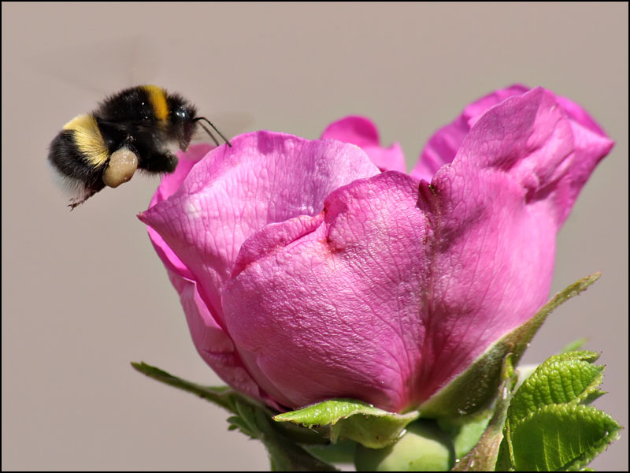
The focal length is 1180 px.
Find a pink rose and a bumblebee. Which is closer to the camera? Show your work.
Pink rose: at (372, 247), depth ≈ 10.0 cm
Bumblebee: at (125, 139), depth ≈ 12.5 cm
Comparison: 10.0 < 12.5
Answer: pink rose
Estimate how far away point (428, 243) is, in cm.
10.1
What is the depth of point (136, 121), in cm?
12.5
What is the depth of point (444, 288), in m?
0.103
